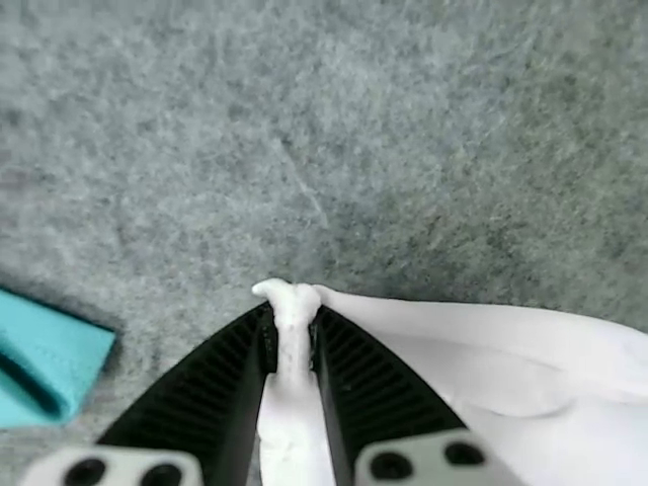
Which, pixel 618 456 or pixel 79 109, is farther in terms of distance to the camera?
pixel 618 456

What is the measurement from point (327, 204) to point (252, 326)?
3.7 cm

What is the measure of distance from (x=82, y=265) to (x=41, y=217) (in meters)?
0.01

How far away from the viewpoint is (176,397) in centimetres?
9.2

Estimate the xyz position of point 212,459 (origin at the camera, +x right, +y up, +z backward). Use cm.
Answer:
(-1.7, -3.7, -7.6)

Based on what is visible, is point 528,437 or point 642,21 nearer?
point 642,21

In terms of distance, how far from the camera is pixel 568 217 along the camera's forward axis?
0.12m

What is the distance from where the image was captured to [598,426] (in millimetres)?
132

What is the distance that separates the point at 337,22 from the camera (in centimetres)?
10.2

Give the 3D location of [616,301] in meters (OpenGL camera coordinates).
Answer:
(0.084, -0.018, -0.128)

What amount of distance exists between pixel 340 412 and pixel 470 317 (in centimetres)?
5.1

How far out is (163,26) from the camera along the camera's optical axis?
101 millimetres

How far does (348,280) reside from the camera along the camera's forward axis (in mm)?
123

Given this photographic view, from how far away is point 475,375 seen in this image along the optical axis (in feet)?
0.42

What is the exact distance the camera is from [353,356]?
4.15 inches

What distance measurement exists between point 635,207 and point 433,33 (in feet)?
0.23
